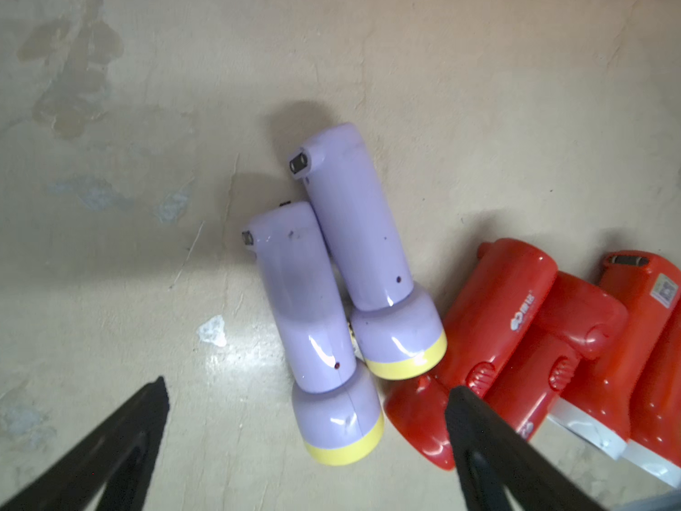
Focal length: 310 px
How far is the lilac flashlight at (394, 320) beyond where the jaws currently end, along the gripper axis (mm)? 51 mm
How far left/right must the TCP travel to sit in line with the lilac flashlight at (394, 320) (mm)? right 40 mm
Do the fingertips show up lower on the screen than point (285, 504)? no
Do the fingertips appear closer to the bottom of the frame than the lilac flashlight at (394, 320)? yes
